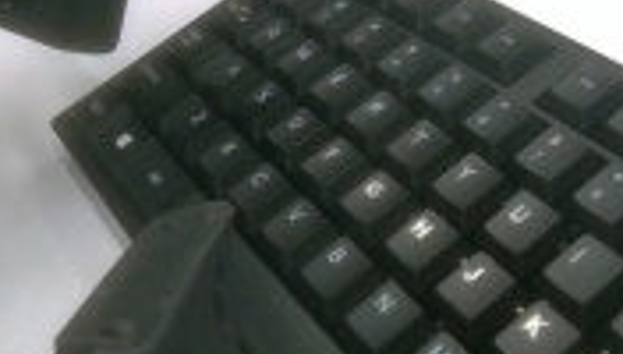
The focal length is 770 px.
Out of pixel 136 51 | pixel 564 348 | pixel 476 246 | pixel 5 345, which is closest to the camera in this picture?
pixel 564 348

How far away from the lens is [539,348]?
15.2 cm

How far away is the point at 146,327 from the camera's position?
0.071 metres

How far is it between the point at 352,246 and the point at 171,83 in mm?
101

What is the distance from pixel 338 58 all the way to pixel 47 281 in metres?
0.112

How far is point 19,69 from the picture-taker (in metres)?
0.328

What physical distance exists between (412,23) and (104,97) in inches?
4.16

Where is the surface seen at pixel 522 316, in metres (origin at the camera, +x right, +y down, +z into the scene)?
(0.044, 0.029, 0.158)

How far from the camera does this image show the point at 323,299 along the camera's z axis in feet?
0.587

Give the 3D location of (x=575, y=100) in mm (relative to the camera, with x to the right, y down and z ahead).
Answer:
(67, -19, 191)

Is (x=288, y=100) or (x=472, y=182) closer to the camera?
(x=472, y=182)

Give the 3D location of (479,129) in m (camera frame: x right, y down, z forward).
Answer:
(0.044, -0.012, 0.196)

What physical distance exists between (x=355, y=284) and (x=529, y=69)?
80 mm

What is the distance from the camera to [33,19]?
159 mm

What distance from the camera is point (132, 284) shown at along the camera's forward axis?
0.080 metres

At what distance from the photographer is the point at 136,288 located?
0.078m

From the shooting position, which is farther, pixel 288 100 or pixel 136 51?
pixel 136 51

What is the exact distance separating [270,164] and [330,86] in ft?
0.102

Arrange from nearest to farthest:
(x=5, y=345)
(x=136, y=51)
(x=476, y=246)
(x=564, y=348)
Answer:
(x=564, y=348) < (x=476, y=246) < (x=5, y=345) < (x=136, y=51)

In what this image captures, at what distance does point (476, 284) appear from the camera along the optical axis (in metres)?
0.167

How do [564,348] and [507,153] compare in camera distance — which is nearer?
[564,348]

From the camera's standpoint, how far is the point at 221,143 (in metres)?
0.227
